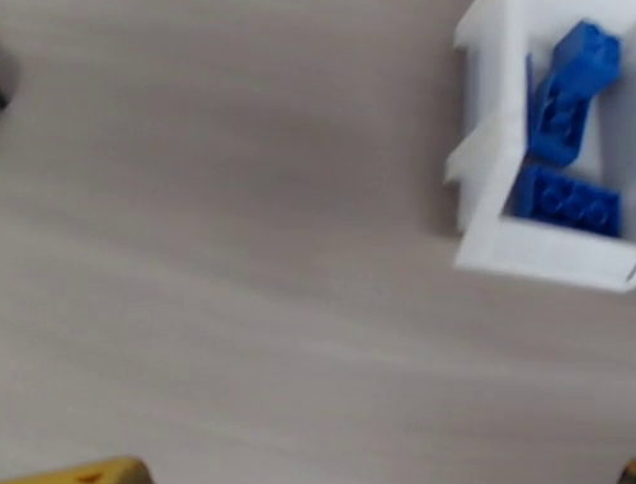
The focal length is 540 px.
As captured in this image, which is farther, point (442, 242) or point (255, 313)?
point (442, 242)

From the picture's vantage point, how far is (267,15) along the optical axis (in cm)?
29.3

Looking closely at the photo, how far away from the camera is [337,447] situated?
0.248 m

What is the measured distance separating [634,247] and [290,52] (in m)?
0.219

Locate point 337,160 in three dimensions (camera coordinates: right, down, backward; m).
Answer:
(0.010, -0.043, -0.279)

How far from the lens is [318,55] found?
29.2cm

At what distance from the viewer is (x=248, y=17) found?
291 millimetres

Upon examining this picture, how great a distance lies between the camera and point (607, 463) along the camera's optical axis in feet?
0.864

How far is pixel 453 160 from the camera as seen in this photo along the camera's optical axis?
277mm

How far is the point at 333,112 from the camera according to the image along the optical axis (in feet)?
0.935

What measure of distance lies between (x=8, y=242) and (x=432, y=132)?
24.4 cm

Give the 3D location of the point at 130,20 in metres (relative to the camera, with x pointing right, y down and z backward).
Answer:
(-0.115, -0.130, -0.281)

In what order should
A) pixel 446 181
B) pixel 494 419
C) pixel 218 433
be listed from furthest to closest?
pixel 446 181
pixel 494 419
pixel 218 433

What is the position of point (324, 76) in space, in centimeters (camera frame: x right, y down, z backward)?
(0.3, -9.3, -28.9)

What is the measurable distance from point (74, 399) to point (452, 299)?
20.4 centimetres

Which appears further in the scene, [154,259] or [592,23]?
[592,23]

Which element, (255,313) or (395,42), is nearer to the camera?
(255,313)

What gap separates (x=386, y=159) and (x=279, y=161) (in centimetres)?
5.8

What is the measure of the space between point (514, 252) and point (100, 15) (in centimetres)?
27.2

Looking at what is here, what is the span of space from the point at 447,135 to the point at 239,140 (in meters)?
0.117

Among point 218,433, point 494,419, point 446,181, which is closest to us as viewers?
point 218,433

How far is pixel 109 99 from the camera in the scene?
26.8 centimetres

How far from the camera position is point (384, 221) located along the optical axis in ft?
0.906
